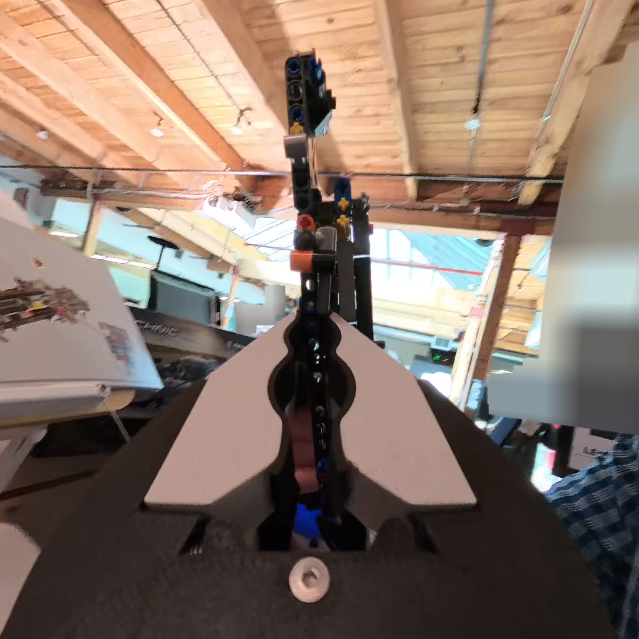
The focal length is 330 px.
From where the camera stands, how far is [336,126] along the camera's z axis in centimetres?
381.7

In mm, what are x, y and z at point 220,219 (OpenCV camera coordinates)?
(-1464, -1428, 5049)

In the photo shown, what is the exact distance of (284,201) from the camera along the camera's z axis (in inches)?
200.25

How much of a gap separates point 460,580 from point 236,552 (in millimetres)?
34

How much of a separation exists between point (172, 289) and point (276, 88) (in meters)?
3.33

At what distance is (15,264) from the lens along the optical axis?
1.007 ft

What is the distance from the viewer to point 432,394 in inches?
3.49

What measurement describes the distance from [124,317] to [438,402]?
443 millimetres

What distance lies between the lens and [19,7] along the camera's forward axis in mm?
3301

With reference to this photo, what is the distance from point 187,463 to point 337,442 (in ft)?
0.11

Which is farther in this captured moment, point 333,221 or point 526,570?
point 333,221

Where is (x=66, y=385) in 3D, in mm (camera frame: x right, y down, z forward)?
(-213, 58, 271)

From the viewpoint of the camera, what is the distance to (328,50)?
2948mm

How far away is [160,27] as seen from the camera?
3.15m

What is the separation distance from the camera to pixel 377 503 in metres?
0.06

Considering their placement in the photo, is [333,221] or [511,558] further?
[333,221]

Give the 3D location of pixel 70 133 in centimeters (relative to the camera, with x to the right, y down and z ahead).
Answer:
(-354.5, -260.2, 492.9)

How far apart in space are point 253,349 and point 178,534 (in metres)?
0.06

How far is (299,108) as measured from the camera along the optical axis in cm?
13.5

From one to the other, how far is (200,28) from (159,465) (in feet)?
13.09
